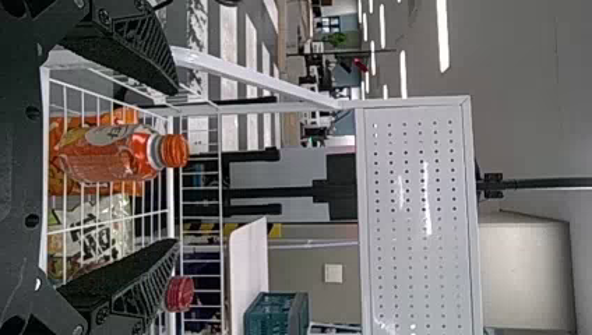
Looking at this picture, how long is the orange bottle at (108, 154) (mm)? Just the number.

133

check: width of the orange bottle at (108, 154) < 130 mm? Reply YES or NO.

YES

